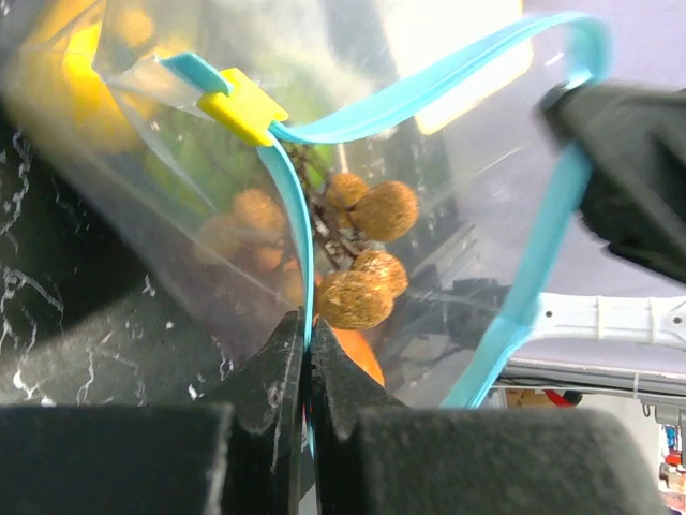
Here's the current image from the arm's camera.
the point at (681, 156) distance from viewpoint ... 17.1 cm
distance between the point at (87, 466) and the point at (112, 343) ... 31.4 cm
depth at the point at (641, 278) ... 74.0 cm
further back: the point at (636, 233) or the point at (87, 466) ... the point at (636, 233)
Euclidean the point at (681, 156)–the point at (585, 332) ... 40.3 cm
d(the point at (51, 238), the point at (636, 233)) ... 30.9 cm
